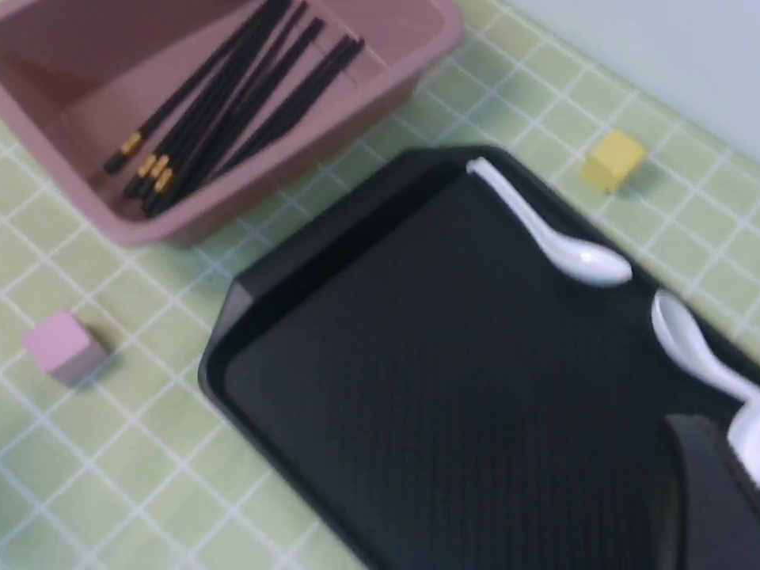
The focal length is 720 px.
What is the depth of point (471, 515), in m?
0.475
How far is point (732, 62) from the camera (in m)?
0.570
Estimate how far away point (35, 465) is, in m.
0.477
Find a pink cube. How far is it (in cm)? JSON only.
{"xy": [58, 349], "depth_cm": 47.6}
